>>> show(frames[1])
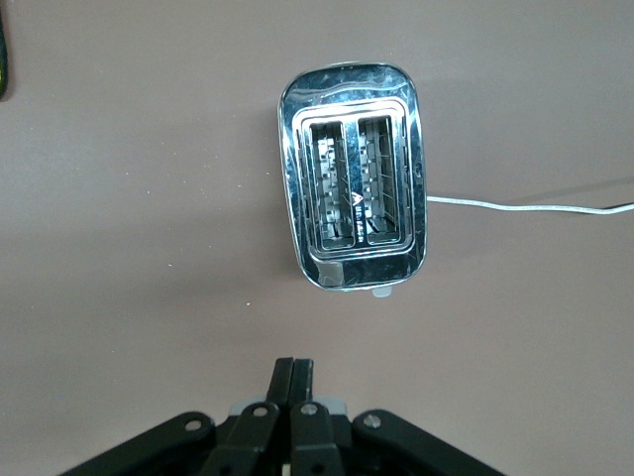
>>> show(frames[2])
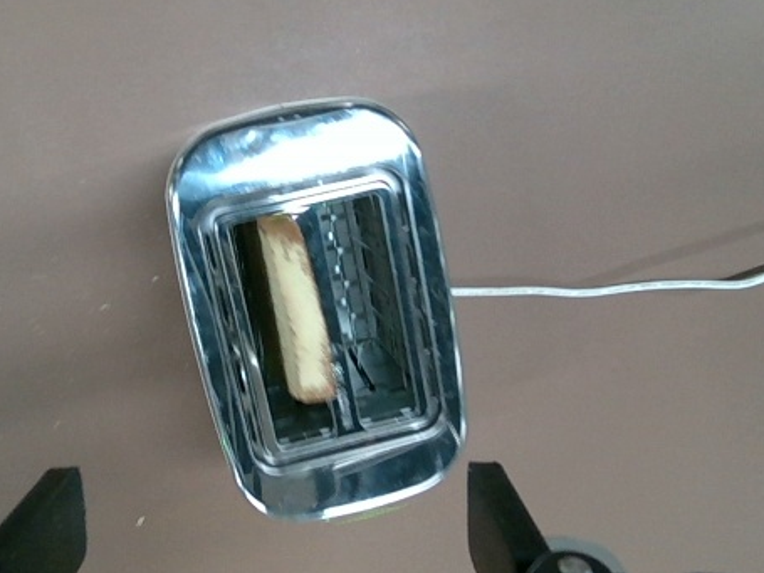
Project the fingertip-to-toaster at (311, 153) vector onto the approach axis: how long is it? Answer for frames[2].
Approximately 8.3 inches.

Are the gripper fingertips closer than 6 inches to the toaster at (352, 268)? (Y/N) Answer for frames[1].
N

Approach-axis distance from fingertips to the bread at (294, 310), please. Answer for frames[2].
That'd be 8.3 inches.

